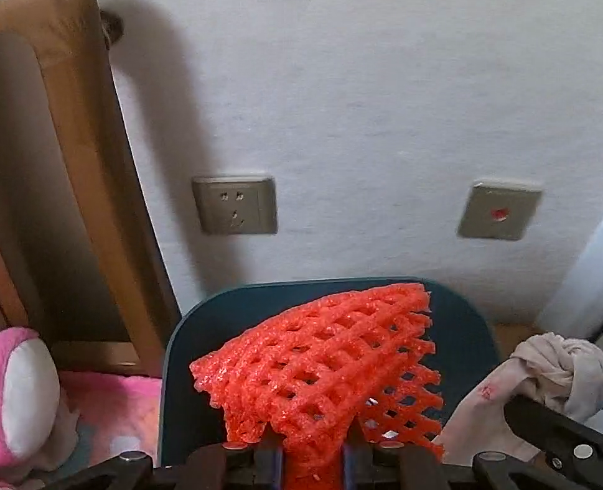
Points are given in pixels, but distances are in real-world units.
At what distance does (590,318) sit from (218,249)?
0.478 meters

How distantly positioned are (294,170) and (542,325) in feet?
1.434

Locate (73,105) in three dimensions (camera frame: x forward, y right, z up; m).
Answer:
(0.279, -0.152, 0.098)

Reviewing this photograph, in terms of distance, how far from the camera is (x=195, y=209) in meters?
0.479

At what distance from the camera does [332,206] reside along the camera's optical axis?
1.574 feet

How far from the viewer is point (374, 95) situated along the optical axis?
0.379 meters

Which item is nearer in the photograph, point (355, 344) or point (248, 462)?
point (248, 462)

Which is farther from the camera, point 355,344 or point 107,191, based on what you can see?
point 107,191

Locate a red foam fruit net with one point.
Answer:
(323,369)

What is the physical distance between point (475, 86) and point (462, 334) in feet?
0.684

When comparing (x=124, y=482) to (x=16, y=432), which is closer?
(x=124, y=482)

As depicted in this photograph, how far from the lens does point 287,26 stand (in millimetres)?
331

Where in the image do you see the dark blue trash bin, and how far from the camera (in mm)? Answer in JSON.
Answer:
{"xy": [466, 326], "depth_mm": 313}

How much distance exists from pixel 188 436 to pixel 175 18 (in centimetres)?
30.4

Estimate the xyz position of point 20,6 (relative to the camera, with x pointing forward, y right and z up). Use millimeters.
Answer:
(225, -174, 156)

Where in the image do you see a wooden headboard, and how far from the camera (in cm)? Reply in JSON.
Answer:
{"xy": [25, 145], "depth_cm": 34.9}

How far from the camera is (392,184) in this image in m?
0.456

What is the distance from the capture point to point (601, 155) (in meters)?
0.406

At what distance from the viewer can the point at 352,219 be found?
494 mm

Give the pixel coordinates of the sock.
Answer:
(559, 369)

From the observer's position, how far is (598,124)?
37.9 cm
